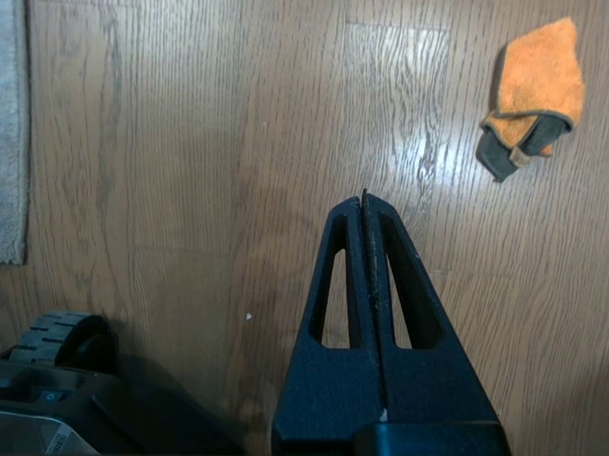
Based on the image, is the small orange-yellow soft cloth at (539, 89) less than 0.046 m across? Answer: no
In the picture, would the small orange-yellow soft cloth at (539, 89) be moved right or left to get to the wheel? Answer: left
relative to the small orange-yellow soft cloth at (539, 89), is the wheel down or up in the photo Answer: down
